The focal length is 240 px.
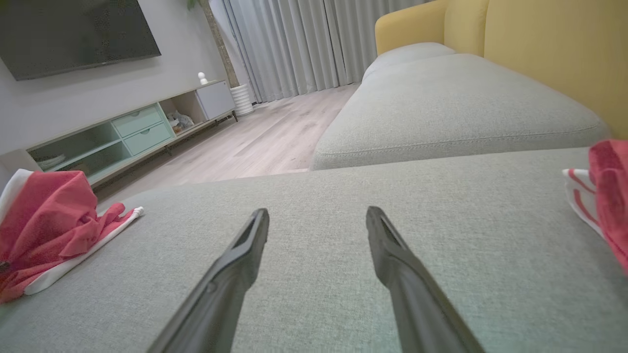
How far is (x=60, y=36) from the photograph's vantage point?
158.2 centimetres

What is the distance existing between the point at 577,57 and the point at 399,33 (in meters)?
2.10

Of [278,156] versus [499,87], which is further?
[278,156]

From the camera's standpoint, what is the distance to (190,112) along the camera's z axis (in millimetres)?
2499

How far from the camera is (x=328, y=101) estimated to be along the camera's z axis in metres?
2.65

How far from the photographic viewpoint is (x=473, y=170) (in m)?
0.27

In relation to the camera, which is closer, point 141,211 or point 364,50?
point 141,211

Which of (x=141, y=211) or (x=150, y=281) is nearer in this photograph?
(x=150, y=281)

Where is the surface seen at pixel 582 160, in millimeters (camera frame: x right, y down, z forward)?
(269, -36, 230)

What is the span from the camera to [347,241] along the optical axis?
20.7 centimetres

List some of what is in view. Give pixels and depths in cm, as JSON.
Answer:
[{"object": "garment", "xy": [48, 215], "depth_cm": 27.6}]

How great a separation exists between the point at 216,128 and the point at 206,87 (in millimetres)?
554

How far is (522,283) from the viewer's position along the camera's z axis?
14.1 centimetres

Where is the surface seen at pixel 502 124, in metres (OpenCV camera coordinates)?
(0.329, -0.126, 0.414)

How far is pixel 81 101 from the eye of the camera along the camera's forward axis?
1800 millimetres

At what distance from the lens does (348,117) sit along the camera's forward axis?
63.2cm

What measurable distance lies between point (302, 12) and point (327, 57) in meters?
0.60

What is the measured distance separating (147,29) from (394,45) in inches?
91.25
